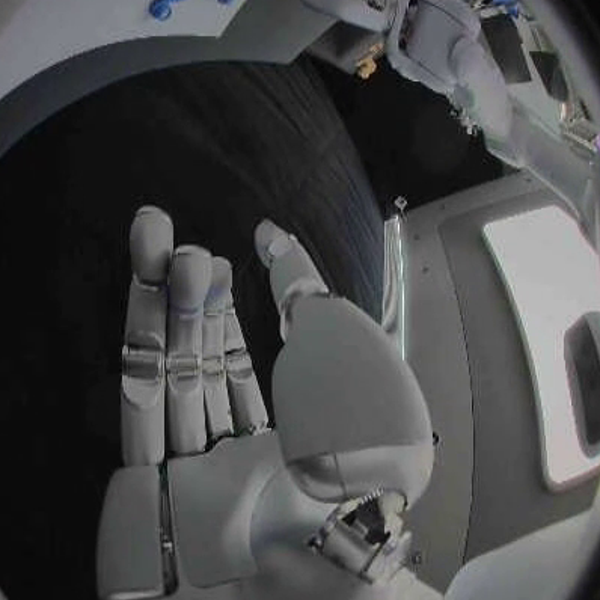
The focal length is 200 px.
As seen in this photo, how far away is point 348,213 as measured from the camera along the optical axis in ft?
5.67

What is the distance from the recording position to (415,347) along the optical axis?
1.51m

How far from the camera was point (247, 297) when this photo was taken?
73.3 cm

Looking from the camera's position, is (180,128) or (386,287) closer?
(180,128)

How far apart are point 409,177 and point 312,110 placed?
143.8cm

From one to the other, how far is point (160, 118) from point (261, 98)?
0.75 m

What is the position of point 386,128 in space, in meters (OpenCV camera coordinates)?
(1.112, -1.676, 2.115)

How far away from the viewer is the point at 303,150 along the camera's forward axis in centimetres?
131.0

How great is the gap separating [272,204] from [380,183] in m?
2.19

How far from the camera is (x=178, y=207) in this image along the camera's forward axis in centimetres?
54.6

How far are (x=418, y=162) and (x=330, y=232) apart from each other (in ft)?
5.86

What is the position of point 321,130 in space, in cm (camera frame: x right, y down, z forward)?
(23.7, -125.6, 167.1)

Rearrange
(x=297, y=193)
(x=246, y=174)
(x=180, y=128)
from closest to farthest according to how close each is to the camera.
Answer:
(x=180, y=128), (x=246, y=174), (x=297, y=193)

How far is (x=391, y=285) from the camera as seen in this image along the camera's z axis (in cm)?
203.9

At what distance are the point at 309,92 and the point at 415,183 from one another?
5.085 ft

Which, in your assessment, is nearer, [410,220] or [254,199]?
[254,199]

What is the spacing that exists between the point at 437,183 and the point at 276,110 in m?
2.14

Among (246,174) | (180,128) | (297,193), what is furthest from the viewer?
(297,193)

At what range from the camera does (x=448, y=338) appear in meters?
1.37

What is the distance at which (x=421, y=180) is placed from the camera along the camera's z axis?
7.323 feet

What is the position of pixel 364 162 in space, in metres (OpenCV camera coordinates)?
(0.886, -1.467, 2.471)

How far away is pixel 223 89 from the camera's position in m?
0.78

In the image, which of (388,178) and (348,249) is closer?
(348,249)
